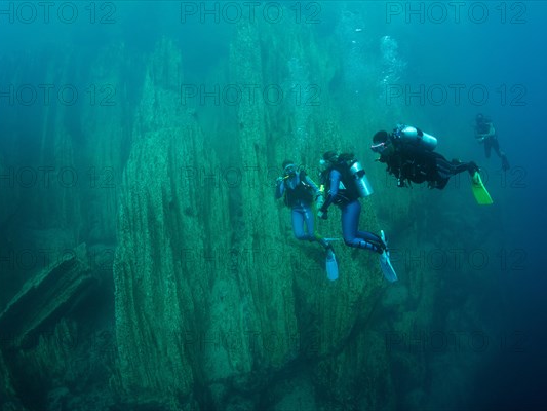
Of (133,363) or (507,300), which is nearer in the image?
(133,363)

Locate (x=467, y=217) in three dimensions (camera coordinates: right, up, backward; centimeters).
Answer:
(1106, -67, -2009)

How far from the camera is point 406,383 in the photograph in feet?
46.9

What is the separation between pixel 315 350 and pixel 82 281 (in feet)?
24.1

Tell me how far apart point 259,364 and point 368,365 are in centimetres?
371

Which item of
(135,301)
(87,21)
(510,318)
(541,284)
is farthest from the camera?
(541,284)

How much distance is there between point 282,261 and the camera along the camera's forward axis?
34.8 feet

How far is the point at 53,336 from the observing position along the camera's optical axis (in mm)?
10945

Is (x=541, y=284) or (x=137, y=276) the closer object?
(x=137, y=276)

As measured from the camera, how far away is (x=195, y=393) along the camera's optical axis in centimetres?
1018

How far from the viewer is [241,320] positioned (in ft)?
35.1

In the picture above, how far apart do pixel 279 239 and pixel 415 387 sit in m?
9.18

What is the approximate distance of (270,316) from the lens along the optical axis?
10.6m

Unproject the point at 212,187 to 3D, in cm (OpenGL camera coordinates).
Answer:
(-190, 56, -1124)

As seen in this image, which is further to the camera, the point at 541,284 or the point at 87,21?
the point at 541,284

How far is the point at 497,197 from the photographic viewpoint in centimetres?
2448

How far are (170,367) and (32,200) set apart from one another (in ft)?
27.3

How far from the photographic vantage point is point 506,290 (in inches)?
808

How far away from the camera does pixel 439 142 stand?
20.8m

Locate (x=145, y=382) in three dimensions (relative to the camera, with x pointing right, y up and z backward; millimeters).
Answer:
(-3590, -4960, -10073)

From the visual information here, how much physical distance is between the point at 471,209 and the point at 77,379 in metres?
21.3

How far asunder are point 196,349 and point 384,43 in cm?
1779

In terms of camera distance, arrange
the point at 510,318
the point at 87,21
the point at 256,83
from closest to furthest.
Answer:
1. the point at 256,83
2. the point at 87,21
3. the point at 510,318
